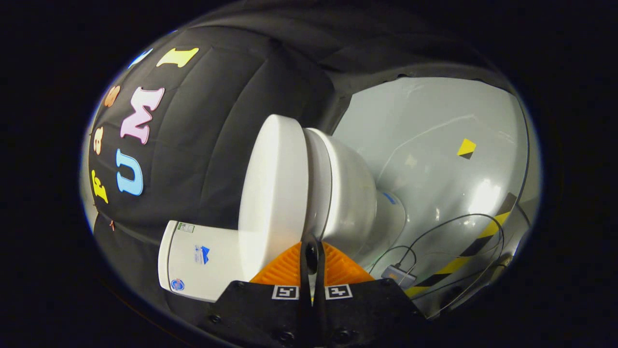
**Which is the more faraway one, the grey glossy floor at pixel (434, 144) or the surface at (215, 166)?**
the surface at (215, 166)

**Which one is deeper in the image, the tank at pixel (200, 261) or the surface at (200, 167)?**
the surface at (200, 167)

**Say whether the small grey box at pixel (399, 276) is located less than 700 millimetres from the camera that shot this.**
yes

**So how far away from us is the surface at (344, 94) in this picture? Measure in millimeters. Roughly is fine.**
827 millimetres

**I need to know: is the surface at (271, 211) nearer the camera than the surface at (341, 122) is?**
yes

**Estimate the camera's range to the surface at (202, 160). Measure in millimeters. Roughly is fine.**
680 millimetres

